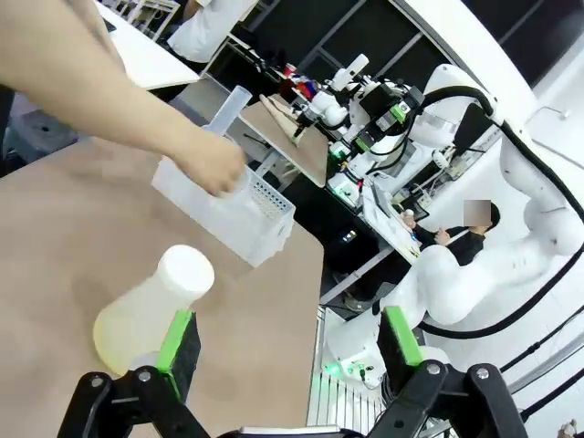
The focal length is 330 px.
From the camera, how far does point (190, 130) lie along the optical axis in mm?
422

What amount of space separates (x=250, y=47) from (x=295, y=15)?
94.1cm

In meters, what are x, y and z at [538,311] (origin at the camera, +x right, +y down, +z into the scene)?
(2.034, 0.711, 2.101)

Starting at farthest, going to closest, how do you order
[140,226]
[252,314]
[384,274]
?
[384,274] > [252,314] > [140,226]

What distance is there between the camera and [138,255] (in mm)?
465

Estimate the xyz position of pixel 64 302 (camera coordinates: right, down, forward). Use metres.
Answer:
(-0.276, 0.094, 0.328)

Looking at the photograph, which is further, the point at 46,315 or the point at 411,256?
the point at 411,256

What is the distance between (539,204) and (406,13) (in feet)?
13.831

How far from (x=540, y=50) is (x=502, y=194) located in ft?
8.019

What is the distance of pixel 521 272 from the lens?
24.55 inches

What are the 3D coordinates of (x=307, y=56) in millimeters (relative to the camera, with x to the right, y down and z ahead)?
(225, -2359, 4203)

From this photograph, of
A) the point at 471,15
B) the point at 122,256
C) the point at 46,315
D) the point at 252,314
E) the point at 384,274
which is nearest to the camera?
the point at 46,315

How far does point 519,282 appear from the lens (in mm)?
637

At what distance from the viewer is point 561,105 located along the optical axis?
121.95 inches

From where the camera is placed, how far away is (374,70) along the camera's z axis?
13.630 feet

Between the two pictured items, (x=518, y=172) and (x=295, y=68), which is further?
(x=295, y=68)

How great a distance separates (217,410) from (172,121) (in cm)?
38.2

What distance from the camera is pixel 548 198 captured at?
56.0 cm

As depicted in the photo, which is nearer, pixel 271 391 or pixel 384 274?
pixel 271 391

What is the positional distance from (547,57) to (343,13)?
311.9cm

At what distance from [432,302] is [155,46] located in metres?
1.386

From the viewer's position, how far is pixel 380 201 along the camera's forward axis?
2239 millimetres

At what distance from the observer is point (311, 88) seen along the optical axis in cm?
373.6
